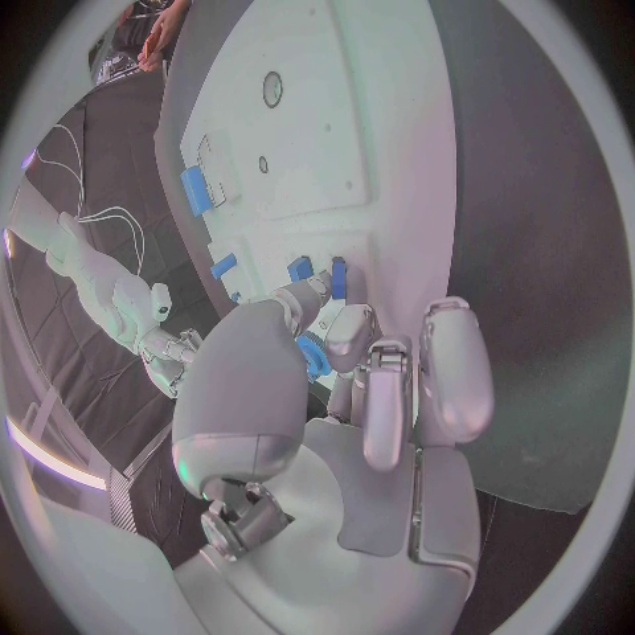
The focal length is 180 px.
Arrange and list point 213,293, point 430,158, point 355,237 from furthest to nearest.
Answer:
point 213,293
point 355,237
point 430,158

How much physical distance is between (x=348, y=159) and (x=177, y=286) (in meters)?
1.156

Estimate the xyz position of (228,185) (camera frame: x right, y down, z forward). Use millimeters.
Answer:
(-102, -118, 164)

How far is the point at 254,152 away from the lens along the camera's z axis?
12.7 centimetres

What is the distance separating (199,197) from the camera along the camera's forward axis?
210 mm

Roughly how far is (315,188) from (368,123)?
0.049m

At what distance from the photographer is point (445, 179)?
6.7cm

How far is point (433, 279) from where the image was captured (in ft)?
0.325

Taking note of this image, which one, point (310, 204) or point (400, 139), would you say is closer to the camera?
point (400, 139)

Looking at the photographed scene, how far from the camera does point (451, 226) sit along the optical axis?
7.7 centimetres

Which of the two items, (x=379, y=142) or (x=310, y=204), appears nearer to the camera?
(x=379, y=142)

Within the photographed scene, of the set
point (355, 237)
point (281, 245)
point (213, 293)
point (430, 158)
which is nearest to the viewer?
point (430, 158)

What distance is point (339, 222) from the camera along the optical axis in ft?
0.402

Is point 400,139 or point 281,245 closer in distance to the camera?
point 400,139

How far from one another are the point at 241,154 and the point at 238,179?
0.028m

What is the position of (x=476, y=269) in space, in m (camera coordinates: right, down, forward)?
(0.093, -0.024, 0.082)

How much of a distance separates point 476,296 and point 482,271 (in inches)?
0.56

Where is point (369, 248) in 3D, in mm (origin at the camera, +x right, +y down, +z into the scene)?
(32, -38, 113)

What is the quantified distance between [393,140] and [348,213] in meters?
0.049

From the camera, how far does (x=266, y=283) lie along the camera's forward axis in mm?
243

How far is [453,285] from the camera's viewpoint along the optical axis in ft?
0.317

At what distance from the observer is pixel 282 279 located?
206 millimetres

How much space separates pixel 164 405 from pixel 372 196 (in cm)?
140.9
